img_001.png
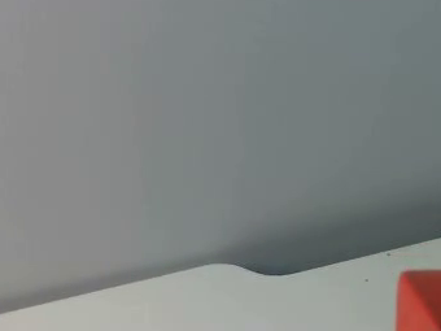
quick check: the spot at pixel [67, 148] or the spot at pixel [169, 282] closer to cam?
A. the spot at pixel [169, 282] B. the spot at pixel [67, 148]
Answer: B.
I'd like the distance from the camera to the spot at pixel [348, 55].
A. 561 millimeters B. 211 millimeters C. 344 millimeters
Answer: A.
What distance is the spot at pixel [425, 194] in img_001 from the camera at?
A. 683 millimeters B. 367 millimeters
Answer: A.
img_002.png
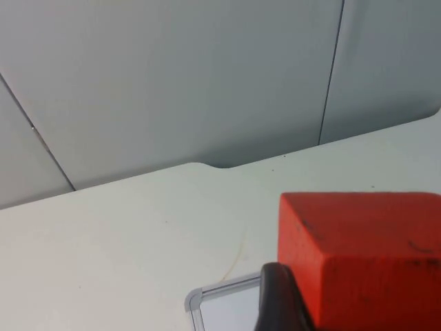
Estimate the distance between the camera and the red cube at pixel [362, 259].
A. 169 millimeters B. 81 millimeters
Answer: B.
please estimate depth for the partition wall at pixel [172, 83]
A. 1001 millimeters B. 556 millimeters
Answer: B.
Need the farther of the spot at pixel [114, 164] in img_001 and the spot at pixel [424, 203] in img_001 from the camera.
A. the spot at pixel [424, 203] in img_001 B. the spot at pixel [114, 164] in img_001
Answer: A.
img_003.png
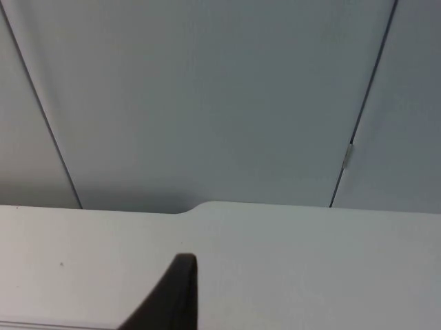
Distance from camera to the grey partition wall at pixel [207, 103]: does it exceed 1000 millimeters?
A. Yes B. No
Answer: B.
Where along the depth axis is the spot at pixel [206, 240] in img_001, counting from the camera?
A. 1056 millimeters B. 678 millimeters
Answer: B.
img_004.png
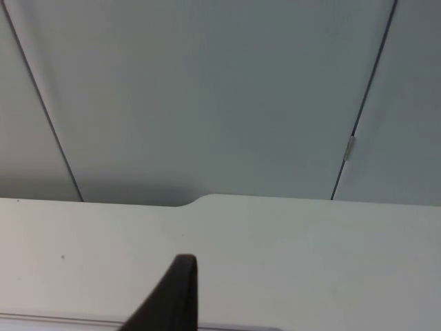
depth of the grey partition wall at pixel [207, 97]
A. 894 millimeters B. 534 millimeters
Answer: B.
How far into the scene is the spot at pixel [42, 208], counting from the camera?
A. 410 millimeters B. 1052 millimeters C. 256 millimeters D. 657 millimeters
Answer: D.
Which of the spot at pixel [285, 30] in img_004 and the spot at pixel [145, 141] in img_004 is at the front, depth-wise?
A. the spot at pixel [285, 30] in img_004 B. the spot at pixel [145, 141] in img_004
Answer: A.
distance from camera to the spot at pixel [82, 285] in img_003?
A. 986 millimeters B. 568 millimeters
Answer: B.
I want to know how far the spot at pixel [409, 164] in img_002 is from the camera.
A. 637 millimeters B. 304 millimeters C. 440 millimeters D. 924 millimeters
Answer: A.
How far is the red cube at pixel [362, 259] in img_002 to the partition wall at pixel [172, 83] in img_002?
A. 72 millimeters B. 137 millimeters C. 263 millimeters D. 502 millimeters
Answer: D.
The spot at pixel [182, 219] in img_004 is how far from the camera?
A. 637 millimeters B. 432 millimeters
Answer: A.
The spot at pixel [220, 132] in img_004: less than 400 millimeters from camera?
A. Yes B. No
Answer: B.
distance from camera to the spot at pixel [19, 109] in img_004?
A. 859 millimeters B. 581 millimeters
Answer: B.
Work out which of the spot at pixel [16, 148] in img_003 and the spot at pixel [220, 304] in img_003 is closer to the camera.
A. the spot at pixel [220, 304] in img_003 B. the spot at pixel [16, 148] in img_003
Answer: A.
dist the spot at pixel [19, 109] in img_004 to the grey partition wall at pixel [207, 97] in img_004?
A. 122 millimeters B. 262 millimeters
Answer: B.
